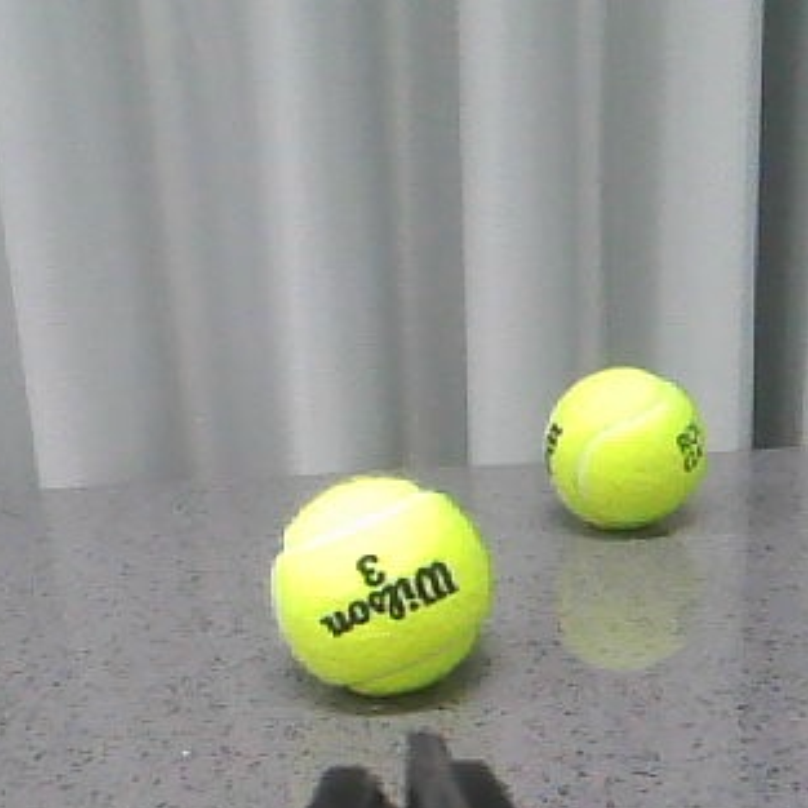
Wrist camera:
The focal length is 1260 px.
Could you estimate how far the Wilson tennis ball is from the camera? approximately 36.5 cm
How wide is the Wilson tennis ball, for grasping purposes? approximately 6.6 cm
